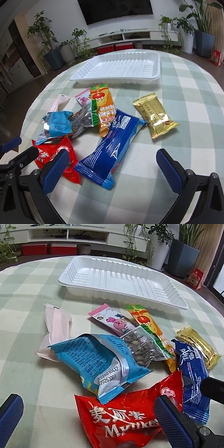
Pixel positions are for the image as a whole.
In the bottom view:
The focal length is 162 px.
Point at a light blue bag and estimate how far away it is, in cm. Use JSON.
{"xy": [93, 361], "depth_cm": 18.1}
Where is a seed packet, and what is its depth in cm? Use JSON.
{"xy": [144, 347], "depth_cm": 22.3}
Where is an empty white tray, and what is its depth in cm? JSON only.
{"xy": [119, 278], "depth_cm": 42.6}
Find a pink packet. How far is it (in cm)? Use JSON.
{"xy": [112, 318], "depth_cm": 27.3}
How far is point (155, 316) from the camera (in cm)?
32.1
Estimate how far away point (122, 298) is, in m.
0.321
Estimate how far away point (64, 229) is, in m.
1.741
